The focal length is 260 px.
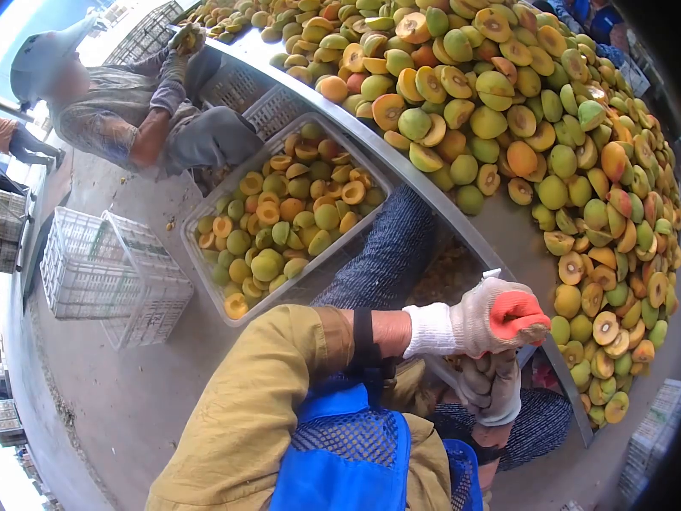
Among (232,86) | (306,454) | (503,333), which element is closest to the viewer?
(306,454)

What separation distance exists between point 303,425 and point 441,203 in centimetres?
34.7

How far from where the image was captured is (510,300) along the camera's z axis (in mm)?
224

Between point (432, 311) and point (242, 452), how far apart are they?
247 mm

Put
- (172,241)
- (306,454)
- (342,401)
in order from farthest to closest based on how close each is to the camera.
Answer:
(172,241), (342,401), (306,454)

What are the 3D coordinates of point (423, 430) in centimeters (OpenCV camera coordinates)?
(10.7, 20.9, 25.4)

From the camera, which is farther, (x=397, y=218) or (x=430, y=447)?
(x=397, y=218)

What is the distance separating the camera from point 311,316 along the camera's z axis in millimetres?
290

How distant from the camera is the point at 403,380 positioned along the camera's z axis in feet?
1.31

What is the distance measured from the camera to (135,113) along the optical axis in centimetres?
44.6

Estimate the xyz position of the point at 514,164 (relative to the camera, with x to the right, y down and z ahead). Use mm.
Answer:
(295, -153, 347)

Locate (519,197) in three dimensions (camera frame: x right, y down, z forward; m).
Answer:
(0.319, -0.104, 0.374)

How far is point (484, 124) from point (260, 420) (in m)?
0.47

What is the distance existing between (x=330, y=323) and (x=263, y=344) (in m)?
0.08

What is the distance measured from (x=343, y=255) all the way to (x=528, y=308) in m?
0.52

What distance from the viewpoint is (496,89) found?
0.28m

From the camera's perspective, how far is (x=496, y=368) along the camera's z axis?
251 millimetres

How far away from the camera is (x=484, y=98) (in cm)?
30.4

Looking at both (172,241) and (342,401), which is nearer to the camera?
(342,401)

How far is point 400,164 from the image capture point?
388 mm

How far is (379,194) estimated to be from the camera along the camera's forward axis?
612mm

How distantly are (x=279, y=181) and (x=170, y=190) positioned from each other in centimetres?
75.5

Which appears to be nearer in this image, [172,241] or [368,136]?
[368,136]
